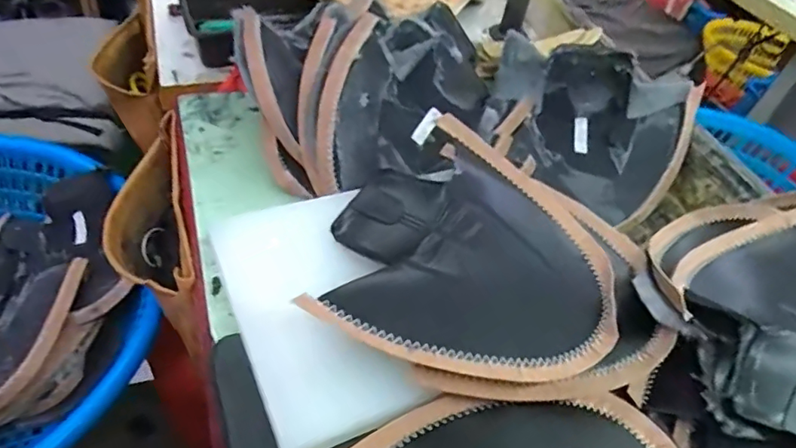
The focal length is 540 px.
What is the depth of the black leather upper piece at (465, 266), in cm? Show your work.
Endpoints: (296, 299), (617, 340)
Real size ≈ 26.2 cm
Apparent size = √((617 - 296)² + (340 - 299)²) = 324 px
Depth = focal length × real size / apparent size = 540 × 26.2 / 324 = 43.7 cm
